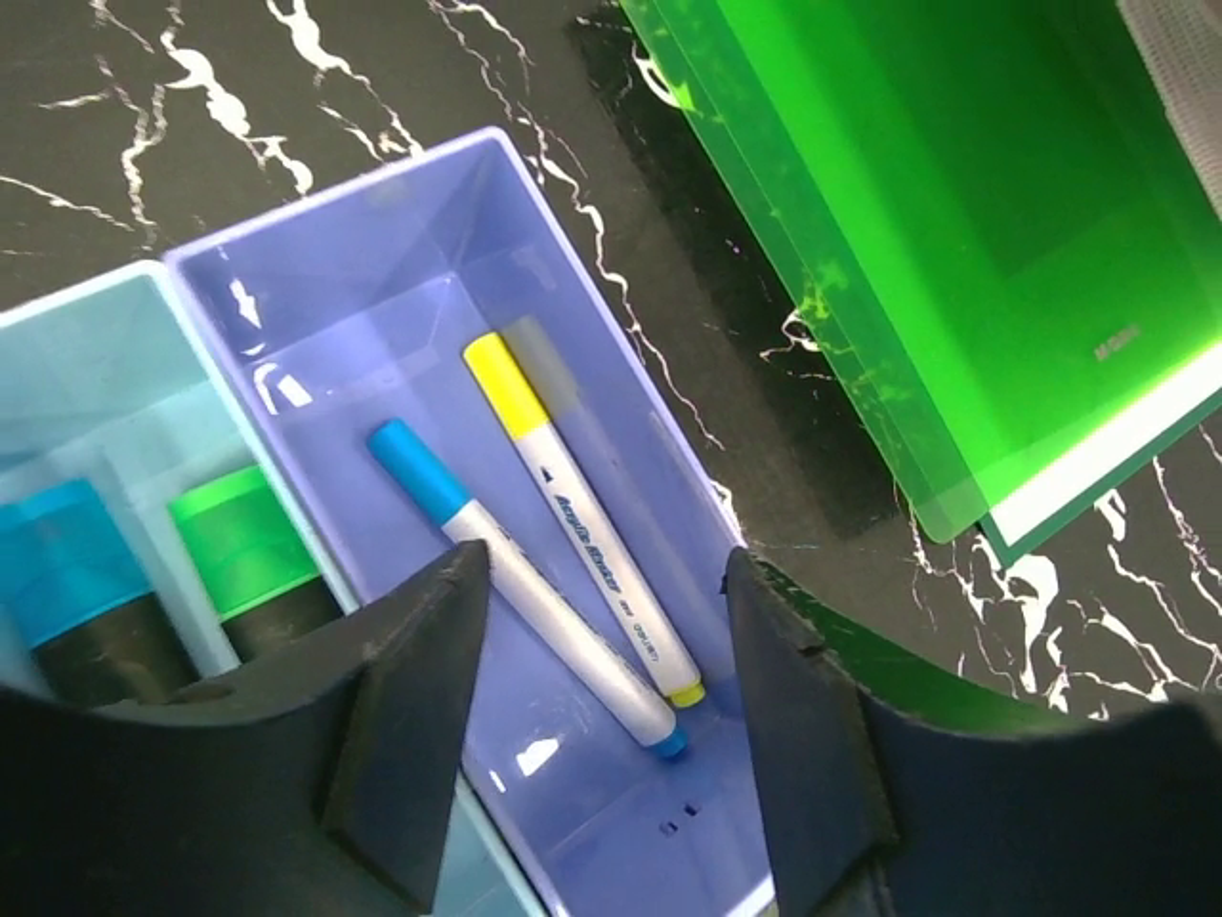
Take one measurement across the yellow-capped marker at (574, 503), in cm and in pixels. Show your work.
Real size: about 12.3 cm
Edge pixels: (478, 341), (693, 704)
Apparent size = sqrt((693 - 478)^2 + (704 - 341)^2) = 422 px
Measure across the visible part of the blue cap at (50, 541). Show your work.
Real size: about 3.2 cm
Edge pixels: (29, 497), (87, 620)
Apparent size = sqrt((87 - 29)^2 + (620 - 497)^2) = 136 px
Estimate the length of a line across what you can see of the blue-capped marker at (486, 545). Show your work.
Real size: about 12.5 cm
Edge pixels: (378, 429), (679, 752)
Apparent size = sqrt((679 - 378)^2 + (752 - 429)^2) = 442 px
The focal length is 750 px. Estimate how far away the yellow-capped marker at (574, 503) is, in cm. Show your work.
Depth = focal length * real size / apparent size = 750 * 12.3 / 422 = 21.9 cm
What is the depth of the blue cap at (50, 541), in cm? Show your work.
Depth = focal length * real size / apparent size = 750 * 3.2 / 136 = 17.6 cm
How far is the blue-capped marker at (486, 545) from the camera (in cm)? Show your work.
Depth = focal length * real size / apparent size = 750 * 12.5 / 442 = 21.2 cm
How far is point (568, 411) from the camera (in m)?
0.211
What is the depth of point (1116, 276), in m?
0.298
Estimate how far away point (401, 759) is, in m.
0.095
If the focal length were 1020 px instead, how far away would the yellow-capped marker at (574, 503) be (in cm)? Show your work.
Depth = focal length * real size / apparent size = 1020 * 12.3 / 422 = 29.7 cm
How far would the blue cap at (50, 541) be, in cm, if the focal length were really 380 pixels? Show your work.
Depth = focal length * real size / apparent size = 380 * 3.2 / 136 = 8.9 cm
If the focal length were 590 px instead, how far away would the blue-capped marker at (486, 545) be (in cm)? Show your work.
Depth = focal length * real size / apparent size = 590 * 12.5 / 442 = 16.7 cm
